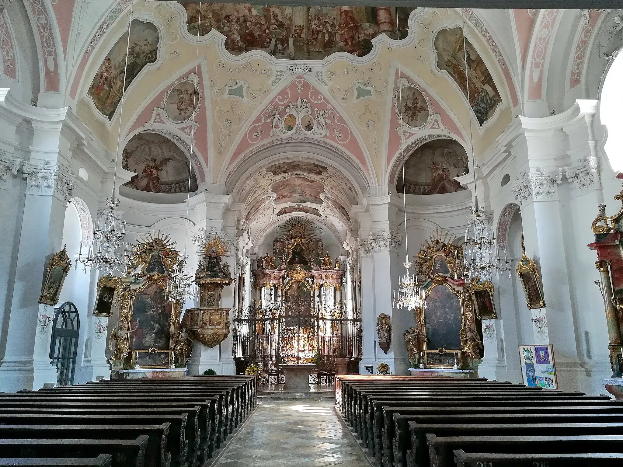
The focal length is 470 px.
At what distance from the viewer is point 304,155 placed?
51.4 feet

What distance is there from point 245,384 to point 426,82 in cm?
918

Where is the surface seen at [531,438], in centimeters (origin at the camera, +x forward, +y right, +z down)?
(269, 125, 116)

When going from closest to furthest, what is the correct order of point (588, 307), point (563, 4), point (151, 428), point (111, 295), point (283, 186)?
point (151, 428), point (563, 4), point (588, 307), point (111, 295), point (283, 186)

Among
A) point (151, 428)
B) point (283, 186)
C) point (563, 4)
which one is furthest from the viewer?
point (283, 186)

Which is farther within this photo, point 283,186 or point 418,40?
point 283,186

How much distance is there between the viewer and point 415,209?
15453mm

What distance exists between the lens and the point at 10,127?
9.02 meters

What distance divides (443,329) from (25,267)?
10.8 m

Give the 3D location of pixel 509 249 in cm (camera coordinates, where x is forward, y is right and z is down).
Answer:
(1150, 480, 39)

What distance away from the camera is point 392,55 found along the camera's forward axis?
42.4 feet

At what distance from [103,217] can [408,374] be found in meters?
9.60

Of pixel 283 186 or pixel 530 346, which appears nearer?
pixel 530 346

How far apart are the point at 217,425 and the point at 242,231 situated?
1186 cm

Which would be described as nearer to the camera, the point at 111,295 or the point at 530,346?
the point at 530,346

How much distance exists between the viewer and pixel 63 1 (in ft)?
30.3

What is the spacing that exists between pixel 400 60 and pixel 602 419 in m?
11.2

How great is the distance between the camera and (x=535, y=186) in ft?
30.7

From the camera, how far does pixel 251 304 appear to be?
997 inches

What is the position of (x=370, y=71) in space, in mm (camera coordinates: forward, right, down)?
(13508, 1695, -4611)

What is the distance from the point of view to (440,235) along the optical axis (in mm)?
15219

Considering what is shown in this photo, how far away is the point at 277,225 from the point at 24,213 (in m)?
18.5

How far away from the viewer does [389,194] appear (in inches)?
582
